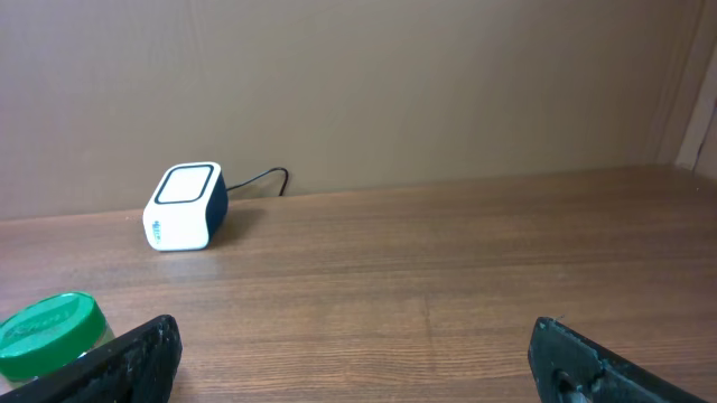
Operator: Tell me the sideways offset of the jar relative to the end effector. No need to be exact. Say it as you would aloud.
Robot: Two hundred twelve millimetres to the left.
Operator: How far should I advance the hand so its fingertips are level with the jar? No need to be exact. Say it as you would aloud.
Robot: One hundred fifteen millimetres.
